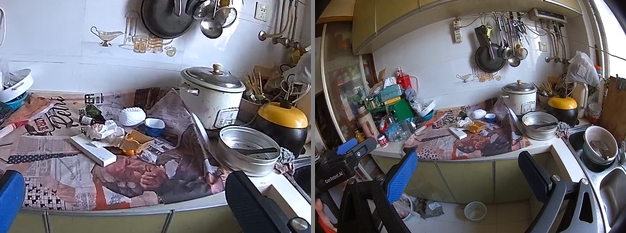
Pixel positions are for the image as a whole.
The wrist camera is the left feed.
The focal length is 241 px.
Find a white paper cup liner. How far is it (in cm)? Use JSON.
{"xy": [130, 116], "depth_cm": 78.6}
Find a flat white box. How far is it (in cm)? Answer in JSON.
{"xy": [93, 150], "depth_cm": 65.9}
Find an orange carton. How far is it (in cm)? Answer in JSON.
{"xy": [134, 143], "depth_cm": 66.5}
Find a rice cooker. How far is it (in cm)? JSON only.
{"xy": [211, 95], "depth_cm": 75.8}
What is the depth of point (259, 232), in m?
0.074
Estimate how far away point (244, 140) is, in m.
0.791
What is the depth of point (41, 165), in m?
0.590
